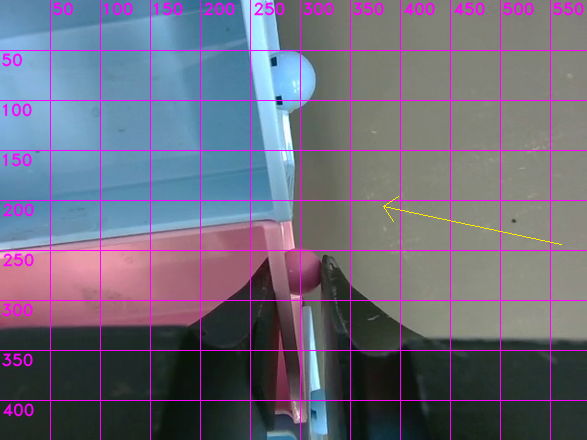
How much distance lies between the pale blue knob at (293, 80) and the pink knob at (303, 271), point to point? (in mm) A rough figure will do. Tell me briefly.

It comes to 63 mm.

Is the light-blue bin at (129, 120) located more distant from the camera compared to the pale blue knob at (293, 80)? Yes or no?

Yes.

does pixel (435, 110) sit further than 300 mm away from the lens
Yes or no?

No.

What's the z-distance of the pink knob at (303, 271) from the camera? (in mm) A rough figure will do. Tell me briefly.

About 125 mm from the camera.

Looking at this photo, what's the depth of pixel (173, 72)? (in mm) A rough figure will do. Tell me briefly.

About 154 mm.

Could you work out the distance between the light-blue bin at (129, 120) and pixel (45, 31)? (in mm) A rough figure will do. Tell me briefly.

roughly 48 mm

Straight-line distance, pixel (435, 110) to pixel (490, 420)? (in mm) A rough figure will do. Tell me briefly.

Best guess: 146 mm.

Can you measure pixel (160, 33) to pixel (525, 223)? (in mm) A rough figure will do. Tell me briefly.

~185 mm

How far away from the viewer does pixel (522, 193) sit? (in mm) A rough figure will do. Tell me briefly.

164 mm or so.

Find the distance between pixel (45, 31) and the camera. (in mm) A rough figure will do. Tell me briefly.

I'd estimate 150 mm.

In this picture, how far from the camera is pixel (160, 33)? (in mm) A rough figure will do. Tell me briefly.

149 mm.

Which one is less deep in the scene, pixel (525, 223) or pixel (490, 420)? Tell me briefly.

Pixel (490, 420) is closer to the camera.

